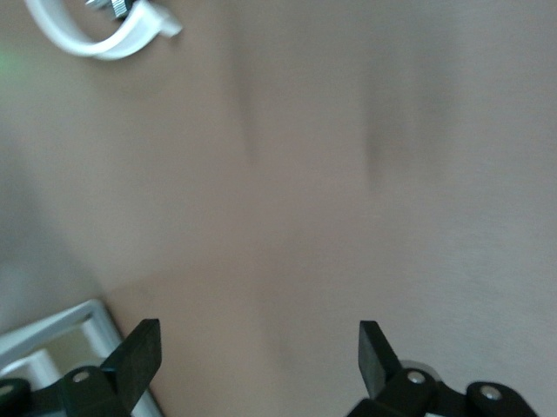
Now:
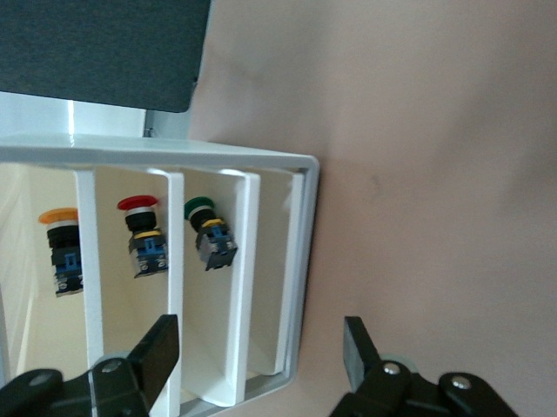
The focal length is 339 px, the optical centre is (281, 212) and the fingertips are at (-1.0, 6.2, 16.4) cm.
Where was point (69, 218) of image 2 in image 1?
out of view
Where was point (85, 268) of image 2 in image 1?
out of view
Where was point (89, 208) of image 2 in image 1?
out of view
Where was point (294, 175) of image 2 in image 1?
[83, 324]
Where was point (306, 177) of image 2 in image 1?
[96, 318]
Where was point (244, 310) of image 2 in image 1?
out of view
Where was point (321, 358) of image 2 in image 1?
out of view
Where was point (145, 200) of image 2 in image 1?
out of view
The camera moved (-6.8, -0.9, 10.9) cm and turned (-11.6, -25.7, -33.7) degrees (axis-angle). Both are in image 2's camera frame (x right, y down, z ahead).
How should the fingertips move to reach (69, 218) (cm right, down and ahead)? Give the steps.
Same point in image 1: out of view, so can't triangulate
Estimated depth ≈ 30.9 cm
Right of the camera ≈ -19.6 cm
Down from the camera ≈ 0.6 cm
Offset = (right, down, depth) - fingertips = (-19.6, 0.6, 30.9) - (-1.0, 6.2, 16.4) = (-18.6, -5.6, 14.5) cm
Between the fingers? no
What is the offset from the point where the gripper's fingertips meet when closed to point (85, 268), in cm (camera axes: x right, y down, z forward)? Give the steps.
Same point in image 1: out of view, so can't triangulate
Estimated depth ≈ 26.1 cm
Right of the camera = (x - centre x) × depth / focal length = (85 - 281) × 26.1 / 339 = -15.1 cm
Down from the camera = (y - centre y) × depth / focal length = (268 - 212) × 26.1 / 339 = 4.3 cm
Offset = (right, down, depth) - fingertips = (-15.1, 4.3, 26.1) - (-1.0, 6.2, 16.4) = (-14.1, -1.9, 9.7) cm
Between the fingers? no
